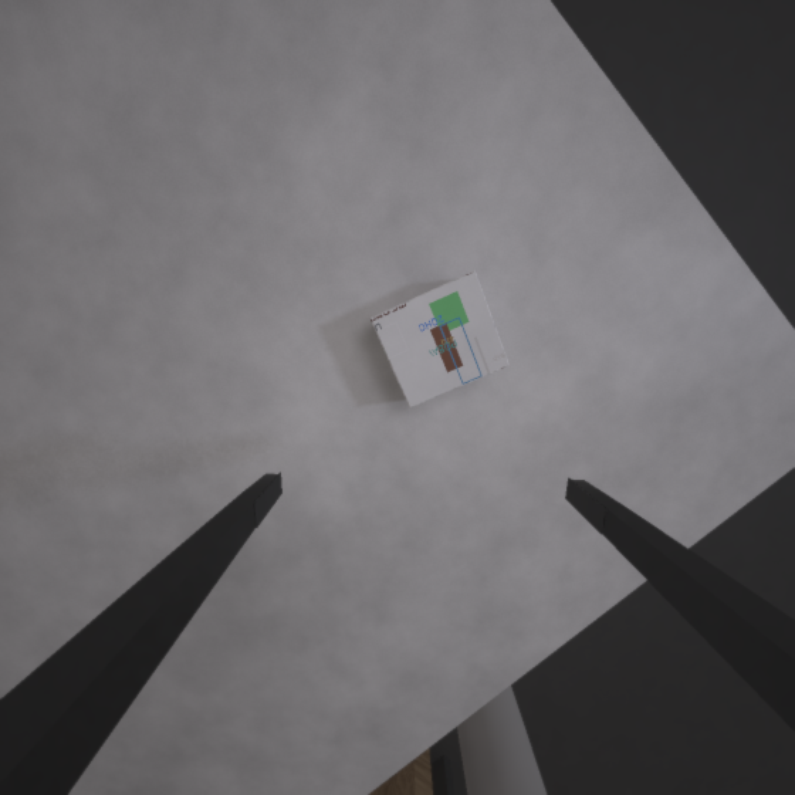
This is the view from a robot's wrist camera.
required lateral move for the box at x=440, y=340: right
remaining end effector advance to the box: 7.9 cm
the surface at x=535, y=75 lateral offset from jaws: 6.7 cm to the right
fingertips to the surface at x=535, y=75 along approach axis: 10.5 cm
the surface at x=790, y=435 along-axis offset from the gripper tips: 10.7 cm
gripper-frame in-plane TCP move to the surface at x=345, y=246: 4.1 cm to the left and 10.3 cm up
